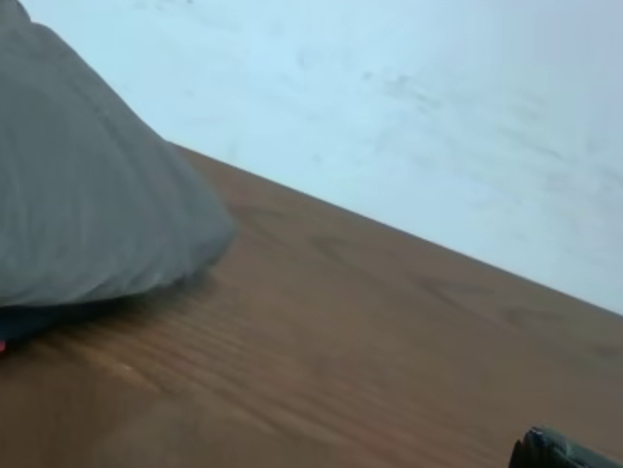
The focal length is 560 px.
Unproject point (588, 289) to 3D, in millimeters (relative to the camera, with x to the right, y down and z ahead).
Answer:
(314, 65, 667)

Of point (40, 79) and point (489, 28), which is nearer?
point (40, 79)

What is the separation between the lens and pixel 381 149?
58.7 centimetres

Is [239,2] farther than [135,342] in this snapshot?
Yes

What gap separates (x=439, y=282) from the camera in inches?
22.18

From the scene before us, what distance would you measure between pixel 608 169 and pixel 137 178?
496mm

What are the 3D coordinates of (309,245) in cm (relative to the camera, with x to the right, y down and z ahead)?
(-0.3, 1.1, 52.1)

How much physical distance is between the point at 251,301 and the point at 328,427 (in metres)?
0.116

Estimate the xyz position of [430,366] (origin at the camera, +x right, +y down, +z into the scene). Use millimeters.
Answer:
(92, 103, 438)

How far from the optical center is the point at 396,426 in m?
0.365

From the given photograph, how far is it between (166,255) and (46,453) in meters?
0.119

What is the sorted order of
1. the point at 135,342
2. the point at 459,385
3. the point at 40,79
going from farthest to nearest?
1. the point at 459,385
2. the point at 135,342
3. the point at 40,79

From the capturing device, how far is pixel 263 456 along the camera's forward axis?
299 millimetres

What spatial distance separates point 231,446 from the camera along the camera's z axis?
0.967 ft

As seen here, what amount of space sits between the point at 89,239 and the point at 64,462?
0.349ft

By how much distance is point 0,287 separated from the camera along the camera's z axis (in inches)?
8.45

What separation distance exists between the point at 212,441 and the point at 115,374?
0.221ft

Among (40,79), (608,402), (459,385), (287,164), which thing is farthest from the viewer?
(287,164)

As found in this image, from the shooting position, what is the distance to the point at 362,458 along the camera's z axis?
1.077 feet

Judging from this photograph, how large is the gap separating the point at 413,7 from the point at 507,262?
0.297m

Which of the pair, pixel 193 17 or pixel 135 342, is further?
pixel 193 17

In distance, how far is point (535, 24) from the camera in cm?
53.4

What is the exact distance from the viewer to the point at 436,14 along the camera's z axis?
529 mm
